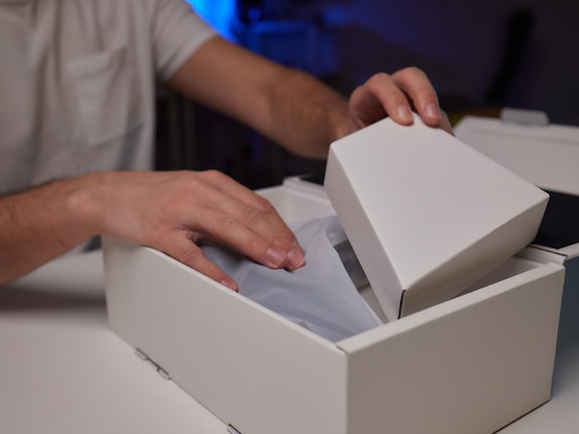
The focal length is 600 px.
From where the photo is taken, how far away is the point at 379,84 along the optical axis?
0.59 metres

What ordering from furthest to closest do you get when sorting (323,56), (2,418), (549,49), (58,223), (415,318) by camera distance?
(323,56)
(549,49)
(58,223)
(2,418)
(415,318)

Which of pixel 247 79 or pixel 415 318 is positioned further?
pixel 247 79

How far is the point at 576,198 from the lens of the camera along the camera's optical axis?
0.61 meters

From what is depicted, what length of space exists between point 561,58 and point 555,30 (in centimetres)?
7

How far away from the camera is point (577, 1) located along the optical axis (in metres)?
1.39

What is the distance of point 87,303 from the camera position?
63 centimetres

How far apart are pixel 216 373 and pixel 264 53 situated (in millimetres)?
1856

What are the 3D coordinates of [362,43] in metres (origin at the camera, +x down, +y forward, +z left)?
(-0.58, 2.00, -0.24)

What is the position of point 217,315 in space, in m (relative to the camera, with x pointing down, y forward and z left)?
(0.07, 0.41, 0.05)

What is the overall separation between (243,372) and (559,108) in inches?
51.8

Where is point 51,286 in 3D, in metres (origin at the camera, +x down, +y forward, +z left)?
(0.08, 0.67, 0.26)

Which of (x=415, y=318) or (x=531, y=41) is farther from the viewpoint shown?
(x=531, y=41)

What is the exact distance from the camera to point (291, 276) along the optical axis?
1.51 ft

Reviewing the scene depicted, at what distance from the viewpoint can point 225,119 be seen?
2.16 metres

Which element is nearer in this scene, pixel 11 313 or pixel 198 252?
pixel 198 252

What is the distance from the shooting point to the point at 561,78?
144 cm

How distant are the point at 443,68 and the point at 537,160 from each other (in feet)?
3.67

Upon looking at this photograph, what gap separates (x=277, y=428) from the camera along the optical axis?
1.22ft

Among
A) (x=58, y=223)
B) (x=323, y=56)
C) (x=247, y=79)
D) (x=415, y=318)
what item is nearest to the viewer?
(x=415, y=318)

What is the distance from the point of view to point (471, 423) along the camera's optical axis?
15.3 inches

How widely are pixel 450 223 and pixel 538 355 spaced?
113mm

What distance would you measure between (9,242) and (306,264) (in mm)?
325
